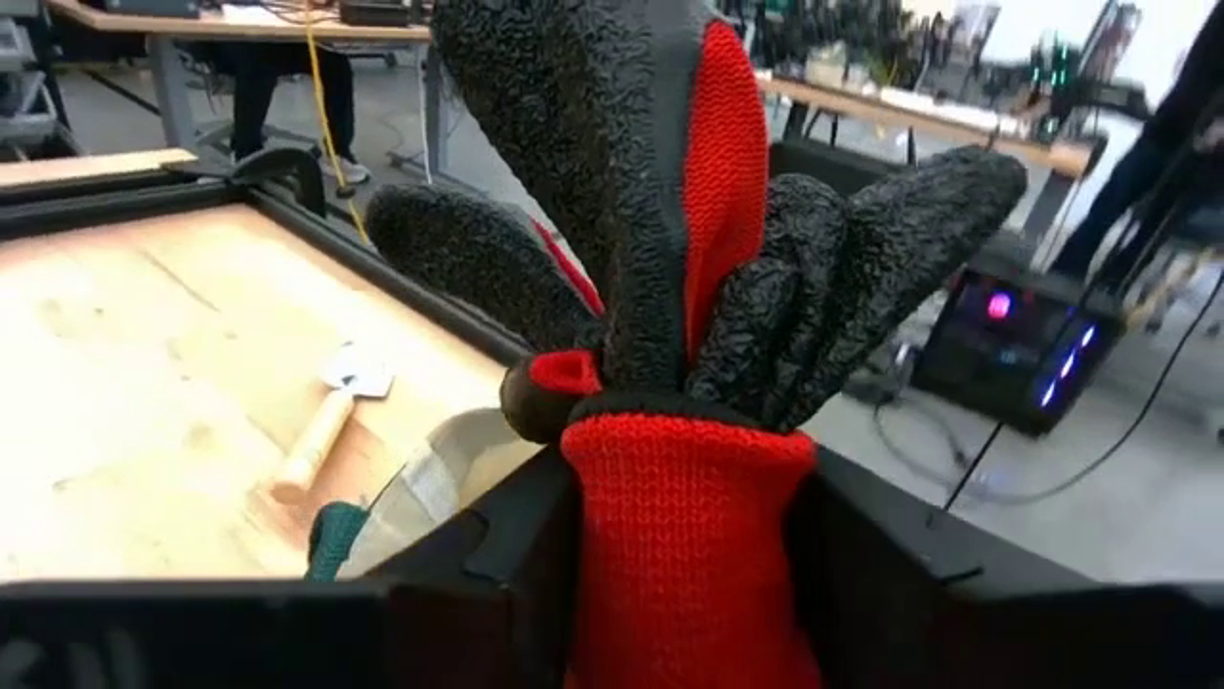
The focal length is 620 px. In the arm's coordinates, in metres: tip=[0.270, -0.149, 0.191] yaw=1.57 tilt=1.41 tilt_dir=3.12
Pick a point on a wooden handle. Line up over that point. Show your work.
Wooden handle: at (312, 448)
Where the gripper would land: (675, 452)
Gap right in the picture ~ -0.162 m
Gap up in the picture ~ 0.186 m
Picture right, in the arm's axes = (cos(yaw), sin(yaw)) = (cos(1.57), sin(1.57)) = (0.001, 1.000)
Picture up, in the arm's axes = (-sin(yaw), cos(yaw)) = (-1.000, 0.001)
Move = gap right * picture right + gap up * picture up = -0.162 * (0.001, 1.000) + 0.186 * (-1.000, 0.001) = (-0.186, -0.162) m
Goal = tip + move = (0.270, -0.149) + (-0.186, -0.162) = (0.084, -0.311) m
Length of the move = sqrt((-0.186)**2 + (-0.162)**2) = 0.247 m
Lined up already (within 0.02 m)? 0.247 >= 0.02, so no
